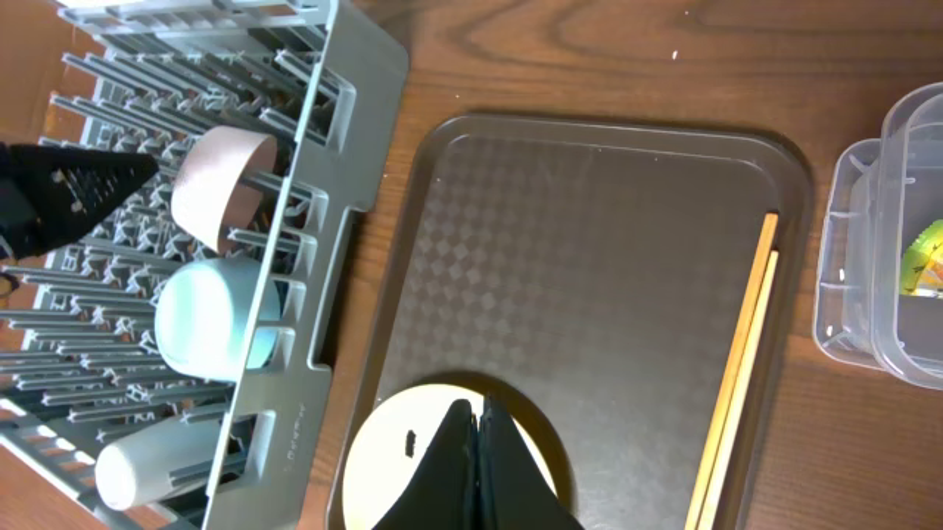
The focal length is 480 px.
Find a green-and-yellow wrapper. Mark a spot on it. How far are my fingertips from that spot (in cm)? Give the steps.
Where the fingertips would meet: pixel (466, 438), depth ~ 9.5 cm
Green-and-yellow wrapper: pixel (930, 253), depth ~ 26.0 cm
Ahead = object depth - fingertip depth = 26.0 - 9.5 = 16.5 cm
Right of the fingertips ~ 25.5 cm
Down from the fingertips ~ -4.0 cm
Distance = sqrt(ahead**2 + right**2 + down**2) = sqrt(16.5**2 + 25.5**2 + (-4.0)**2) = 30.6 cm
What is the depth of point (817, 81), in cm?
31.6
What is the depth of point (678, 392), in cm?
32.5
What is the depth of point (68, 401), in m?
0.503
